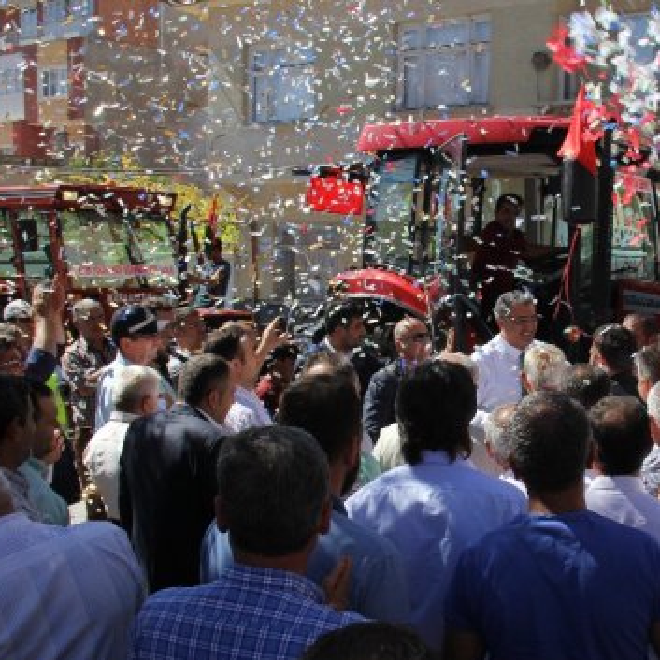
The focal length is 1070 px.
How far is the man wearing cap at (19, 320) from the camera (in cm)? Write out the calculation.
Opposite edges: (23, 300), (23, 337)
Real span ~ 28.6 cm
Span in the image = 337 - 300 = 37 px
Depth = focal length * real span / span in the image = 1070 * 28.6 / 37 = 827.1 cm
